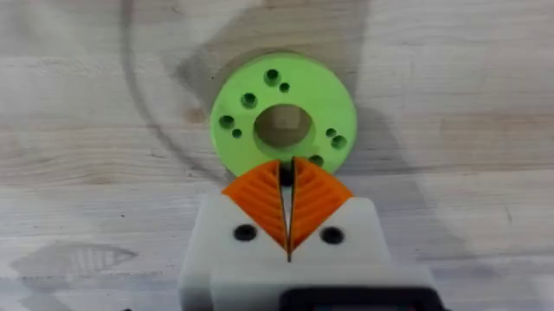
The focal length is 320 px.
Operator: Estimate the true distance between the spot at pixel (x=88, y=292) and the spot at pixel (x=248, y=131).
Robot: 22.5 centimetres.
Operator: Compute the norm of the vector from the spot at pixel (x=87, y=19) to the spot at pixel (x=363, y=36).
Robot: 16.0 centimetres.
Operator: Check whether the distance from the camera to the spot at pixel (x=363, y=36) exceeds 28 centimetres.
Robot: No.
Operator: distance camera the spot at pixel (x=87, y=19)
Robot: 18.1 centimetres.
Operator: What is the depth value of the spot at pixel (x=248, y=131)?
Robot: 19.3 centimetres.
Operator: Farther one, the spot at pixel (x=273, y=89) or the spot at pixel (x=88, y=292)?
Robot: The spot at pixel (x=88, y=292).
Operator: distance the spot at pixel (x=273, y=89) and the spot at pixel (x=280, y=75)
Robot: 0.9 centimetres.
